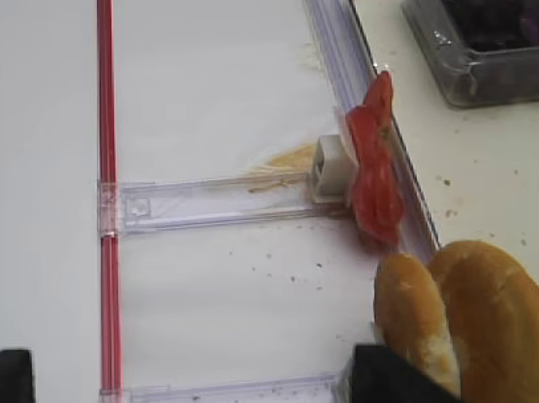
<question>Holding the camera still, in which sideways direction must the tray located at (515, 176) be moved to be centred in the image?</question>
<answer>left</answer>
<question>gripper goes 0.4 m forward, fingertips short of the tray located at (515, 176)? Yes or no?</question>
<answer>no</answer>
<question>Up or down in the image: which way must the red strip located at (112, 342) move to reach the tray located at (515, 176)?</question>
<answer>up</answer>
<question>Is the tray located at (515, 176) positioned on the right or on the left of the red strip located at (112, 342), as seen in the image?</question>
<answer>right</answer>
